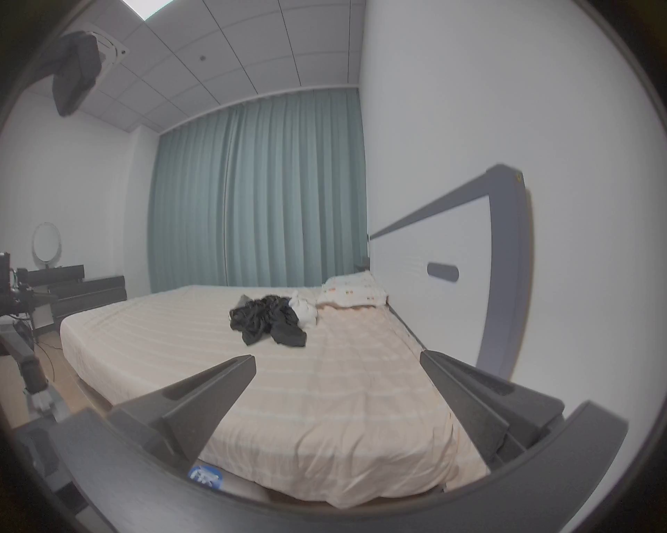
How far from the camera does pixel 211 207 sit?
1.976 m

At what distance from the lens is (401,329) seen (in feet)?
2.216

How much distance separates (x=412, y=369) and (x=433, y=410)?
0.505 ft

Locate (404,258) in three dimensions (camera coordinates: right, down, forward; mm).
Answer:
(295, -35, 714)

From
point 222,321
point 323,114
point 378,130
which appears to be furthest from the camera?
point 323,114

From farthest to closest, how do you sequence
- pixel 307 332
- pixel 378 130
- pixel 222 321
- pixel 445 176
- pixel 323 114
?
pixel 323 114, pixel 378 130, pixel 222 321, pixel 307 332, pixel 445 176

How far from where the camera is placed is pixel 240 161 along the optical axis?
75.26 inches

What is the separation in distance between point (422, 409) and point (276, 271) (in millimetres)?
1935

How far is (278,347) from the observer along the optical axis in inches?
23.38

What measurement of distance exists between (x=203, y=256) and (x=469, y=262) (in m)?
2.625

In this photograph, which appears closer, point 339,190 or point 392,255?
point 392,255

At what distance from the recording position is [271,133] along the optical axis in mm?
1870

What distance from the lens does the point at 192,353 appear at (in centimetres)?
49.5

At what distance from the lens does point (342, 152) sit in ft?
6.142

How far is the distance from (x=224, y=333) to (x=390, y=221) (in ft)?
3.221

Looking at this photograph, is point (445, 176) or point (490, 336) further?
point (445, 176)

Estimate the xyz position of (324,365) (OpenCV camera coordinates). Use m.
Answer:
(-0.023, 0.287, 0.485)

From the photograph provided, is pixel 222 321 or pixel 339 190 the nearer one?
pixel 222 321

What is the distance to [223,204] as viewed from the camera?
77.48 inches

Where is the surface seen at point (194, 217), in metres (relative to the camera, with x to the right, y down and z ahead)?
(-1.852, -0.666, 1.998)

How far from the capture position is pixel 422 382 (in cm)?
36.9

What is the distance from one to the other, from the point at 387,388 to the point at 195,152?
3.255m

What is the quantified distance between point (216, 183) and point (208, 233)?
66.1 centimetres
